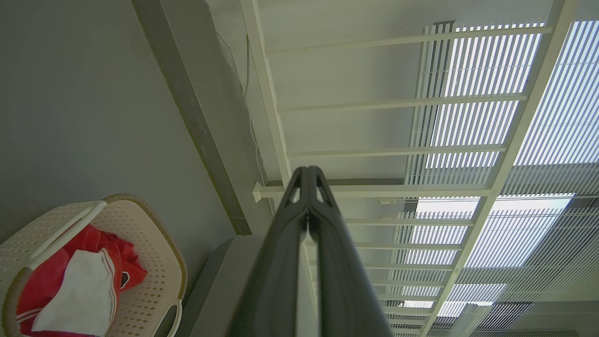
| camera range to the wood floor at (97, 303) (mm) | Not in this picture. |
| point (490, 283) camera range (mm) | 1375 |
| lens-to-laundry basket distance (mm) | 432 |
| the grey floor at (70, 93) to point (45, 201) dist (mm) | 190 |
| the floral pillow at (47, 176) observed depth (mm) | No floral pillow visible. |
